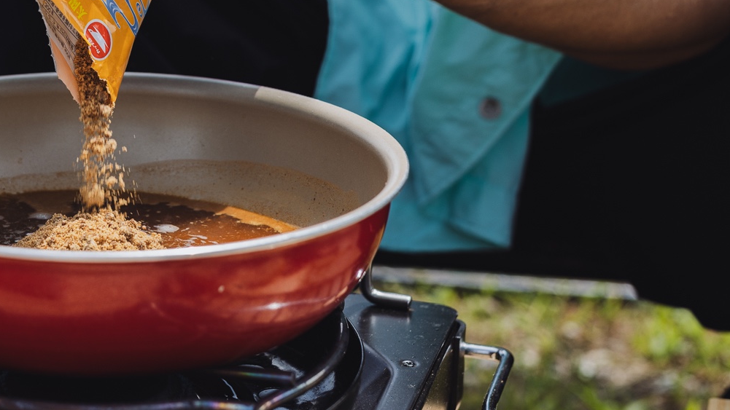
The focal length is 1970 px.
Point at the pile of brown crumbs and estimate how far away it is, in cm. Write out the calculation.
Position in the image: (92, 233)
Edges: (17, 242), (157, 233)
Size in pixels = √((157 − 17)² + (242 − 233)²) = 140 px
Actual size ≈ 5.4 cm
Distance from the camera = focal length × actual size / size in pixels = 1970 × 5.4 / 140 = 76.0 cm
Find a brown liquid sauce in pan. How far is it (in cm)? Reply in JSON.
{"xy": [50, 202], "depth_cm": 83.8}
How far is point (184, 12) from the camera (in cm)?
106.1
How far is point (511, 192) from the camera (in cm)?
110.6
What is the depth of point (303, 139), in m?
0.816
